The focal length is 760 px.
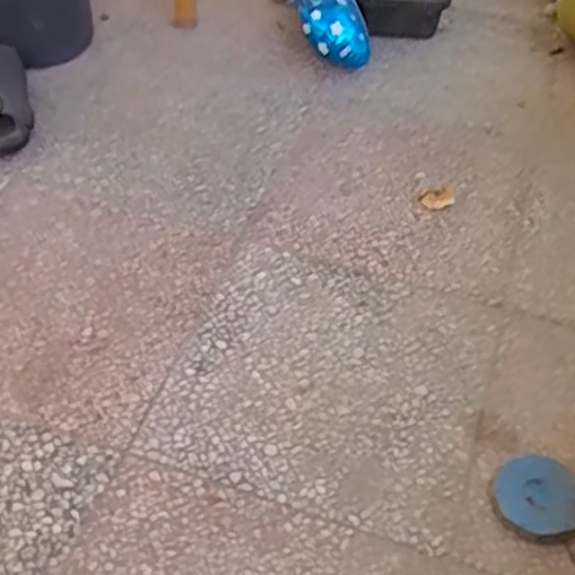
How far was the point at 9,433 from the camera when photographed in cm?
93.4

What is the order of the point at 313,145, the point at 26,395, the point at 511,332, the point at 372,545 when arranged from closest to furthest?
the point at 372,545, the point at 26,395, the point at 511,332, the point at 313,145

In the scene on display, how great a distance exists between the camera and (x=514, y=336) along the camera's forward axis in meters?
1.09

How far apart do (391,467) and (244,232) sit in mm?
474

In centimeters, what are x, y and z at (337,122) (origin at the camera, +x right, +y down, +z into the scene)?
(9.1, -30.1, 144.2)

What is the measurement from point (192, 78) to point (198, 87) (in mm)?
31

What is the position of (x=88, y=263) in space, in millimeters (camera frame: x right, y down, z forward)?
(-298, -34, 1146)

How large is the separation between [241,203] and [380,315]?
321mm

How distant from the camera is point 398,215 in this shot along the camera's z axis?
1264 millimetres

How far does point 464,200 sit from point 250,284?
16.15 inches

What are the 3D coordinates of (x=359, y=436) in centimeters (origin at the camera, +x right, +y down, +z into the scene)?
(9.1, 18.8, 94.6)

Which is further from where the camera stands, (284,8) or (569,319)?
(284,8)

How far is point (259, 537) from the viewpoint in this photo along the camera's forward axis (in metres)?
0.85

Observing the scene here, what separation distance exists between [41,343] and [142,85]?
24.74 inches

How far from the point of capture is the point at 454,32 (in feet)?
5.53

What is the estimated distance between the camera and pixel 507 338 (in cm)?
108.6

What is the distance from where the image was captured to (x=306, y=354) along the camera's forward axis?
104.9cm

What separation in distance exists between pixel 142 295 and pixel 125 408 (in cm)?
20.5

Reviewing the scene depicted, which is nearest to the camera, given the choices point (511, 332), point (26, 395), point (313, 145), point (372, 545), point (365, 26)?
point (372, 545)

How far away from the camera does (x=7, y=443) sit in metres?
0.93

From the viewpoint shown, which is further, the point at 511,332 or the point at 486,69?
the point at 486,69

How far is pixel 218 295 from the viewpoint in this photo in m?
1.12
